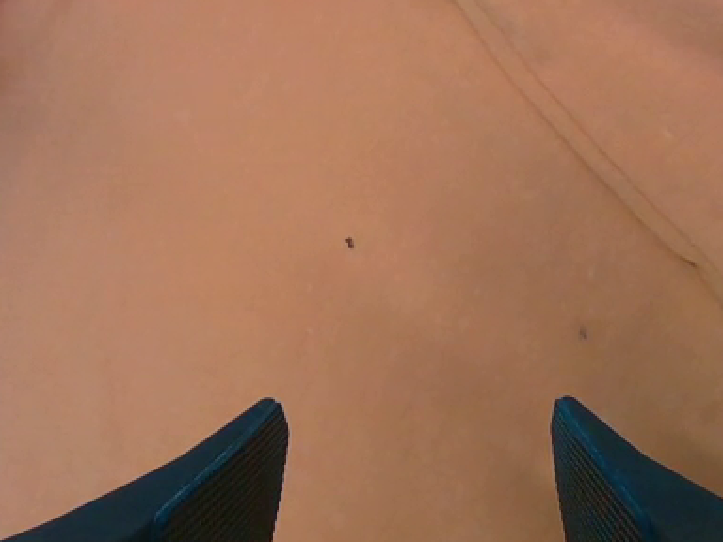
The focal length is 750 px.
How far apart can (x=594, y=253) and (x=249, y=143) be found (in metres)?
0.123

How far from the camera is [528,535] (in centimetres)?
20.6

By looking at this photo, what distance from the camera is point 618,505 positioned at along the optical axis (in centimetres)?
8.9

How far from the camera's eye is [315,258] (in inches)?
9.66

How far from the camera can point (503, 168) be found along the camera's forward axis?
21.9 cm

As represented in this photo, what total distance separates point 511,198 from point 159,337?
135mm

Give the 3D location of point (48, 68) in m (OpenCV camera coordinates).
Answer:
(-0.121, -0.078, 0.308)

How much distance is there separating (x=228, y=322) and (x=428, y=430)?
0.263 ft

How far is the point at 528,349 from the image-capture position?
0.692ft

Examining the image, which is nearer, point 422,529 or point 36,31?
point 422,529

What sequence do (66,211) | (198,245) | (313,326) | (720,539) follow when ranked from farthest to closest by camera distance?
(66,211) > (198,245) > (313,326) > (720,539)

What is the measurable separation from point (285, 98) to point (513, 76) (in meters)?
0.079

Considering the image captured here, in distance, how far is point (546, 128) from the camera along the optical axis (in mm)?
215

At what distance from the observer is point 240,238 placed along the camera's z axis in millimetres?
260

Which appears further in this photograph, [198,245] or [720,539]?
[198,245]

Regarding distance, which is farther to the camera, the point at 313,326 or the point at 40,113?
the point at 40,113

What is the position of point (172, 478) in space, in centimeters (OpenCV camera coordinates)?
(-2.6, 2.9, 10.5)

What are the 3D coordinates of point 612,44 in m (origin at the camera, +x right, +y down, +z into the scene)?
(0.070, -0.064, 0.206)

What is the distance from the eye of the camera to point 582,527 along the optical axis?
114 millimetres

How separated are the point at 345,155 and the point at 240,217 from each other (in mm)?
44

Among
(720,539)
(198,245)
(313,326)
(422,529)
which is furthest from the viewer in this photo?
(198,245)

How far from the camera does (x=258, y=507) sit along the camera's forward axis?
0.128 meters

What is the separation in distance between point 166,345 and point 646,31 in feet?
0.612
